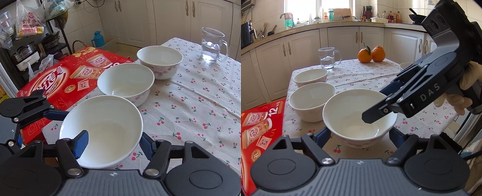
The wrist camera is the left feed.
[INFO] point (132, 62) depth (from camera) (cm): 44.1
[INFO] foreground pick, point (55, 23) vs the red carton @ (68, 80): red carton @ (68, 80)
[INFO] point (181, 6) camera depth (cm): 83.7
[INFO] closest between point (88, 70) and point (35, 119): point (35, 119)
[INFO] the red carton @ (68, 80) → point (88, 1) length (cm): 152.0
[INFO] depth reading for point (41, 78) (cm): 48.3
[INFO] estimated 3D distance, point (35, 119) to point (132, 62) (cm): 36.0
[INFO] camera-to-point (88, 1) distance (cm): 134.4
